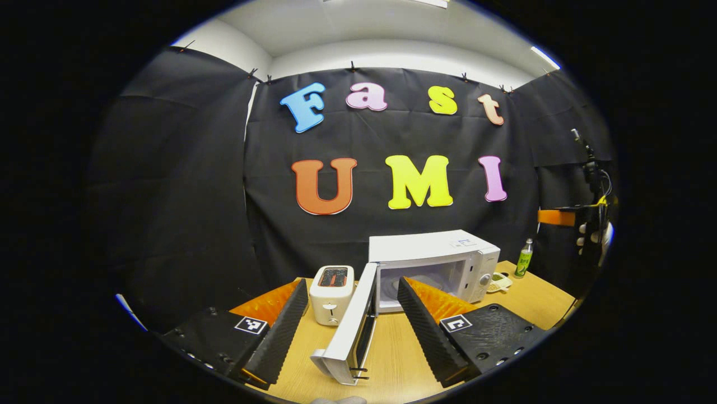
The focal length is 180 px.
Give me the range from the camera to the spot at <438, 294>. 4.1 inches
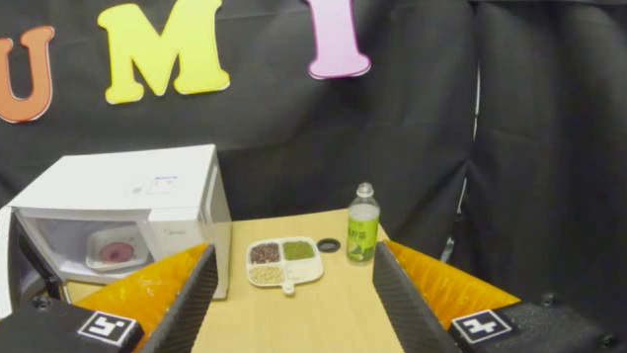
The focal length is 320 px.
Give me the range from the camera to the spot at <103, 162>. 24.3 inches
